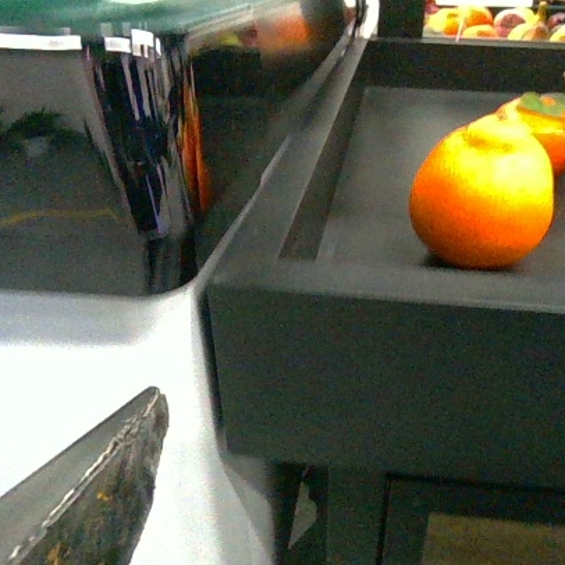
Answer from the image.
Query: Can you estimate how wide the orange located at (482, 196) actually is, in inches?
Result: About 3.4 inches.
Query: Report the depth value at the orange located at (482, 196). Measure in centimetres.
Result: Its depth is about 30.2 centimetres.
